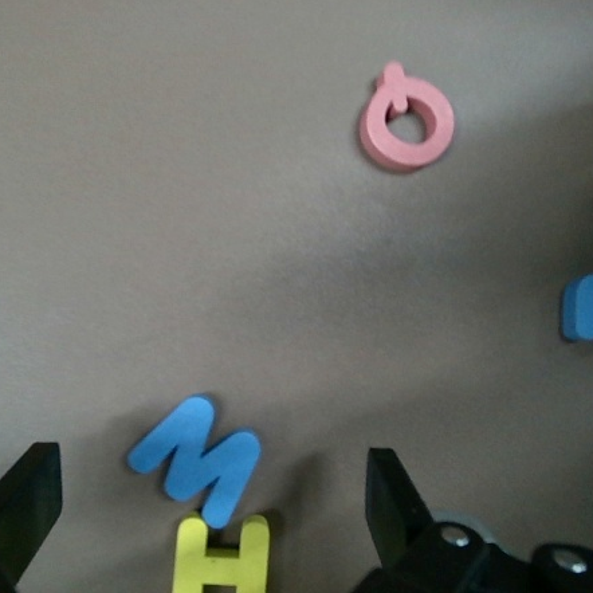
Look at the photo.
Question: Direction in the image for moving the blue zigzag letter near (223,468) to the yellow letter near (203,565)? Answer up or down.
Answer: down

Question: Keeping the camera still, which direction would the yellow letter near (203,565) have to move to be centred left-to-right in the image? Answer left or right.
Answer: right

